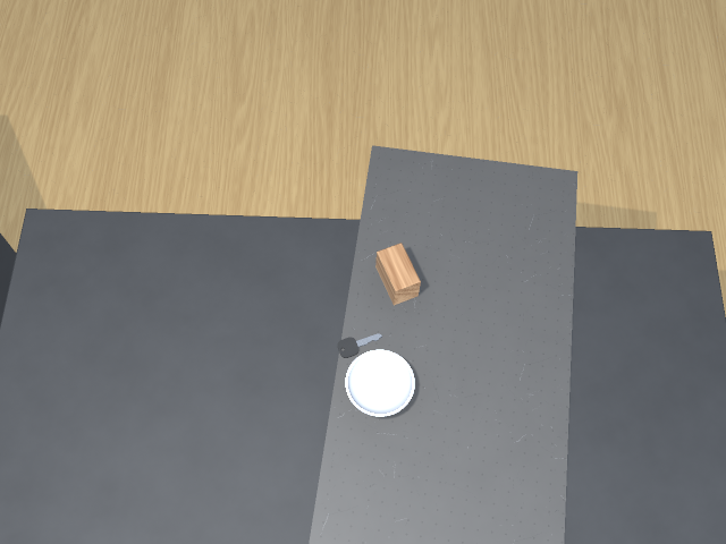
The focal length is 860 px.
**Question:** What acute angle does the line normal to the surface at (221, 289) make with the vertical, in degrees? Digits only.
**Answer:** 0

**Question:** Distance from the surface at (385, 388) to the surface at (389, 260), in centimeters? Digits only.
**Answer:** 15.4

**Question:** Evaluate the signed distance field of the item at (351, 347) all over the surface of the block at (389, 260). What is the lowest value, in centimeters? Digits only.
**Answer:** 4.2

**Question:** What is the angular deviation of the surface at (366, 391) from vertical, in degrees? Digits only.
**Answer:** 87

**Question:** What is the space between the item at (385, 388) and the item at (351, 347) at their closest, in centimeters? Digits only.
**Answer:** 1.6

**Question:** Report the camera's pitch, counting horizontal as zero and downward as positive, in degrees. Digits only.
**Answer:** 65

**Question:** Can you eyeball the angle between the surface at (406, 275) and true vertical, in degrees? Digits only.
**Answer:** 90

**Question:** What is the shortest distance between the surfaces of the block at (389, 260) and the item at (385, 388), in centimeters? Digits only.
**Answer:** 6.8

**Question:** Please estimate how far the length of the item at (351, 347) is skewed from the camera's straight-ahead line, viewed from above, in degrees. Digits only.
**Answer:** 67

